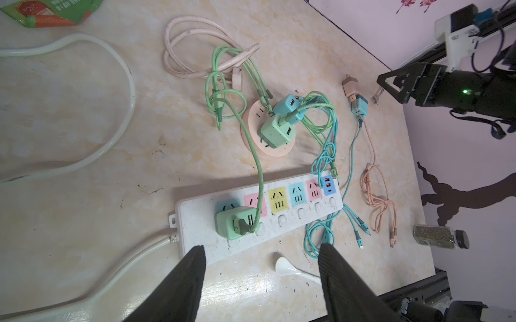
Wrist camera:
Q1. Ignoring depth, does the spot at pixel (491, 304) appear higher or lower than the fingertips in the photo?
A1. Lower.

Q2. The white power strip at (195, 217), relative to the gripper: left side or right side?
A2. Left.

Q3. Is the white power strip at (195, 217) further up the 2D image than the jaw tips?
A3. Yes.

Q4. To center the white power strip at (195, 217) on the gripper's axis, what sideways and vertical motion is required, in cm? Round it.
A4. Left by 8 cm and down by 8 cm.

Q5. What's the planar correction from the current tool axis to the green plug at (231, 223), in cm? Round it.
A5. Left by 3 cm and down by 6 cm.

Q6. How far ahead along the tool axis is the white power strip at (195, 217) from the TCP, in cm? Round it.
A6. 10 cm.

